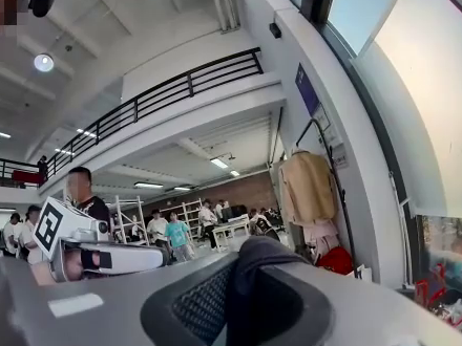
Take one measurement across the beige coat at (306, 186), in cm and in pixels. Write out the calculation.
Actual size: about 75.2 cm
Opposite edges: (300, 152), (313, 222)
Apparent size = sqrt((313 - 300)^2 + (222 - 152)^2) = 71 px
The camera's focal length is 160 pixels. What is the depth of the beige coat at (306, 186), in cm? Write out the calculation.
Distance from the camera = focal length * actual size / apparent size = 160 * 75.2 / 71 = 169.5 cm
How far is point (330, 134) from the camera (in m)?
1.243
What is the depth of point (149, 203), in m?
6.369
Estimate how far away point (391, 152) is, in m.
0.928
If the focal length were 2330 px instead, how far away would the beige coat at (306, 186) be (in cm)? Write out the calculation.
Distance from the camera = focal length * actual size / apparent size = 2330 * 75.2 / 71 = 2467.8 cm
